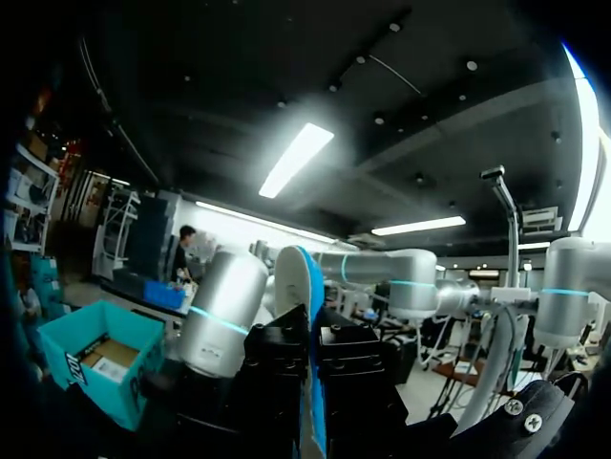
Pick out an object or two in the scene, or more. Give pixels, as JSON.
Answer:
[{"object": "insole", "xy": [307, 316]}]

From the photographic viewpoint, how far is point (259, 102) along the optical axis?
2.094m

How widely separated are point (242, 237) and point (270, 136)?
2891 millimetres

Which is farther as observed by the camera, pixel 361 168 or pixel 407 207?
pixel 407 207

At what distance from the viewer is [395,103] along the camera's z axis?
1.748 m

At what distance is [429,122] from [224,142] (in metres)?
3.005

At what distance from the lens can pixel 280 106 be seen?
213.4cm

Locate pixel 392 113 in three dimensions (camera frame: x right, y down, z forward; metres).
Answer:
(0.940, -1.410, 1.892)

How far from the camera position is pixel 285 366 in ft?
0.223

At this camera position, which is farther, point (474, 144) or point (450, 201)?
point (450, 201)

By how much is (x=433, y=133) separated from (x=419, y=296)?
6.451ft

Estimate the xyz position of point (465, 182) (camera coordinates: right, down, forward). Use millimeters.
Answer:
(2537, -876, 2535)

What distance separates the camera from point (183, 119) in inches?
93.31

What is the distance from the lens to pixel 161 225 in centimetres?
139.8

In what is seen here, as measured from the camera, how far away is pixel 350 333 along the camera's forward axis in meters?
0.086

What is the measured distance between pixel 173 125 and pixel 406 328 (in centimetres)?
473.1

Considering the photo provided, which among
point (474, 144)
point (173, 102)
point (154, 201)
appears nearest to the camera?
point (154, 201)

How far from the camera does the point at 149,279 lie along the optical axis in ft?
3.858
